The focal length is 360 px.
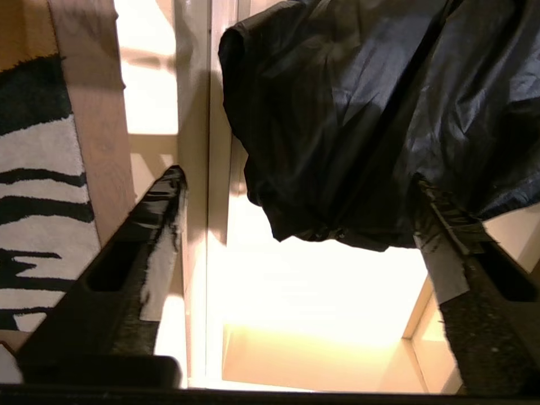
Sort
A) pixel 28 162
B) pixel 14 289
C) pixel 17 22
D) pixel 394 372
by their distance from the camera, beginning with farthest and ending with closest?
pixel 14 289
pixel 28 162
pixel 17 22
pixel 394 372

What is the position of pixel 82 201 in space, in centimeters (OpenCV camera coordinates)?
(-31.9, -0.3, 61.2)

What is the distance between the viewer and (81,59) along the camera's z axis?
1.630 feet

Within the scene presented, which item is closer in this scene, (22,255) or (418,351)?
(418,351)

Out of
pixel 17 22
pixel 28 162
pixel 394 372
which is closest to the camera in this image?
pixel 394 372

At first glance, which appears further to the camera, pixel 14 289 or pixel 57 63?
pixel 14 289

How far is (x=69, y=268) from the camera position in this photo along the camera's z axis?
27.09 inches

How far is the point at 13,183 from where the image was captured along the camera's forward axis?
592 mm

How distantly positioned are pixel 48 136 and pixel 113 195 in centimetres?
13.2

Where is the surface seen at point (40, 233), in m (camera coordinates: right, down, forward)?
(-0.414, 0.055, 0.645)

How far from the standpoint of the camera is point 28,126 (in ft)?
1.783

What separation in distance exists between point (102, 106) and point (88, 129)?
0.045 metres

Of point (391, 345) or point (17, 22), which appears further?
point (17, 22)

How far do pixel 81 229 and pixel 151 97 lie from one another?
0.933 feet

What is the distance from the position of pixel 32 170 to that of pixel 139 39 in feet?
0.942

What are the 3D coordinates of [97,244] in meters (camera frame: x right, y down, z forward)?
(-0.317, 0.076, 0.659)

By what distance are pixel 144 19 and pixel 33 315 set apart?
64.7 cm

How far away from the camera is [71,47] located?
19.25 inches

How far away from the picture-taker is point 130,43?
488 millimetres

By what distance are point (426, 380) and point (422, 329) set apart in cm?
4.4

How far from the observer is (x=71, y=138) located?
0.554 metres

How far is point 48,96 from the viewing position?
52.1 cm

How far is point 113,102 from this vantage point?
1.733 feet
